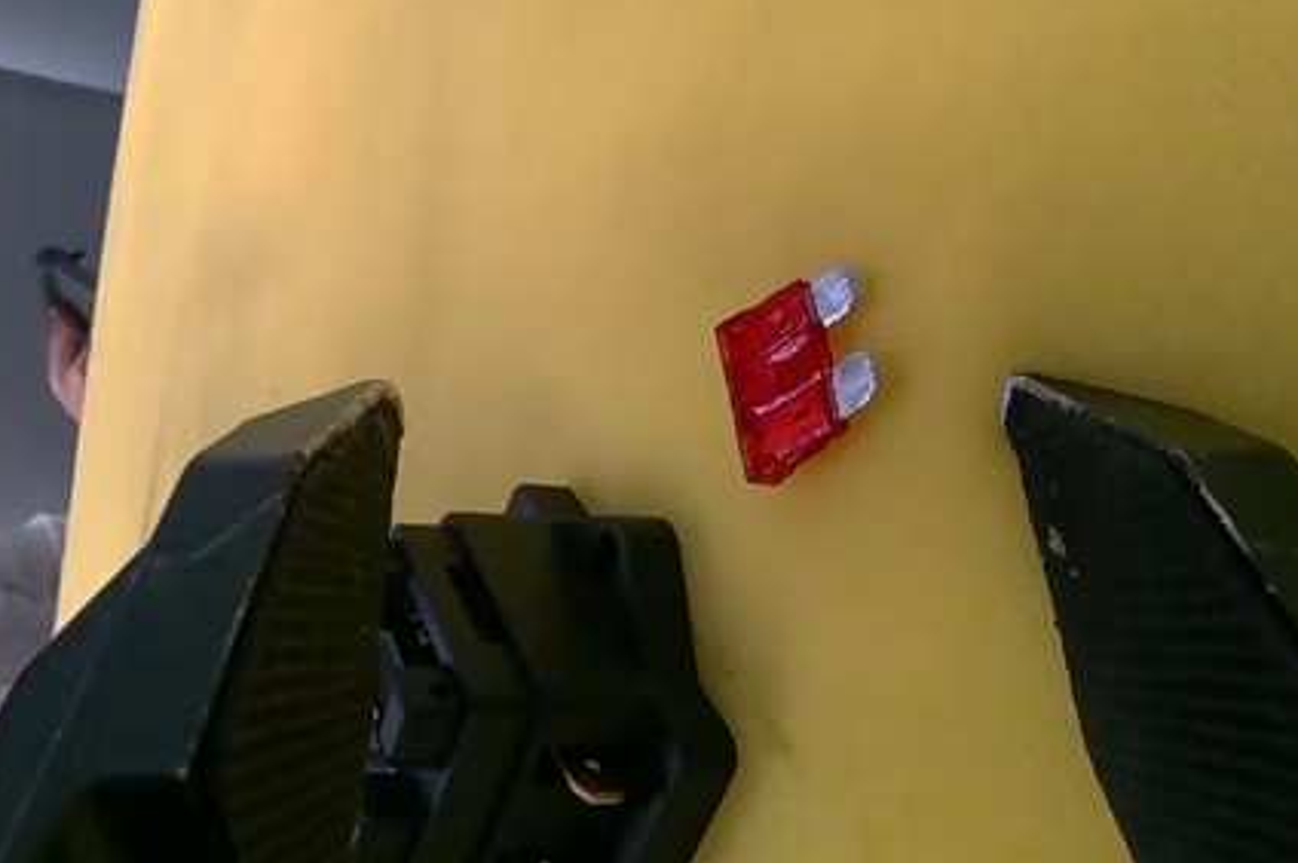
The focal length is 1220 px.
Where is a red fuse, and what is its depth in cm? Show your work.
Location: (794, 402)
Endpoints: (780, 288), (815, 450)
Size in the image = √((815 - 780)² + (450 - 288)²) = 166 px
Real size ≈ 1.7 cm
Distance = focal length × real size / size in the image = 1220 × 1.7 / 166 = 12.5 cm
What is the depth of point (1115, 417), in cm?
8.4
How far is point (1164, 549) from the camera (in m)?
0.078
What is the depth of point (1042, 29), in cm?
10.4
